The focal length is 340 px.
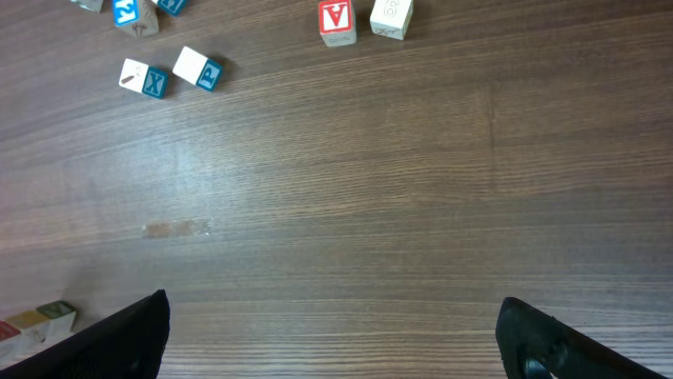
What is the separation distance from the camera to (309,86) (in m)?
0.344

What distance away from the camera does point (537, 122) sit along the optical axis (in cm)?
30.1

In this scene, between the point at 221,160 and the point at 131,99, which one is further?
the point at 131,99

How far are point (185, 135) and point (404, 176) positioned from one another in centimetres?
24.0

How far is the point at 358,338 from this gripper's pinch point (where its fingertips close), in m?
0.268

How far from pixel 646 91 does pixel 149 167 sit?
19.05 inches

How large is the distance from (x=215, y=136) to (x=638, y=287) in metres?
0.418

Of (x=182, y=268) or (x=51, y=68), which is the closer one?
(x=182, y=268)

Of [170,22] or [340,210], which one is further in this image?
[170,22]

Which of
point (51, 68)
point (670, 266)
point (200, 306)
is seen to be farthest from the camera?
point (51, 68)

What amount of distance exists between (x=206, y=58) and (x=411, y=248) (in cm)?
27.3

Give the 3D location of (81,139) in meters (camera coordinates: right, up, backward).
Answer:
(-0.301, 0.058, -0.404)

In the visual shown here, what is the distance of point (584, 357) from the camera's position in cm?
6.3

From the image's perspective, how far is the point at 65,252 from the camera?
1.347 ft

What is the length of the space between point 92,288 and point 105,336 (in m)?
0.421

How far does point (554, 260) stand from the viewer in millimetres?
299

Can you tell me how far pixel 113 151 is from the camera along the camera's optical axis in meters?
0.395

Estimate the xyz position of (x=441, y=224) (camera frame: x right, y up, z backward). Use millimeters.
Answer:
(101, -34, -319)

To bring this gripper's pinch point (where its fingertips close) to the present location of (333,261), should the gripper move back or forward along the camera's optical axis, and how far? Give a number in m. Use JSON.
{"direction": "forward", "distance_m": 0.246}

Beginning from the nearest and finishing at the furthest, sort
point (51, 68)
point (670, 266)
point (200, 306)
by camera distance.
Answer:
point (670, 266)
point (200, 306)
point (51, 68)

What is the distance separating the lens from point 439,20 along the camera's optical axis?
1.041 ft

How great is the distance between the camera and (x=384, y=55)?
1.077 feet

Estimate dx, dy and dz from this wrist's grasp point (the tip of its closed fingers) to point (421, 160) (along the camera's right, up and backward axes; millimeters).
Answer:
(83, 61, -227)

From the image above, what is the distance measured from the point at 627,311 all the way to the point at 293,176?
12.54 inches

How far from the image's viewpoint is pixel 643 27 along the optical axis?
0.283 metres

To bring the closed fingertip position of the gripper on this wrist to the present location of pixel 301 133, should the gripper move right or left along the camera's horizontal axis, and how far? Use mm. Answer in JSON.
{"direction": "left", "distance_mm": 32}

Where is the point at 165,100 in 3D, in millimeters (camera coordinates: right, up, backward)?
(-188, 98, -379)
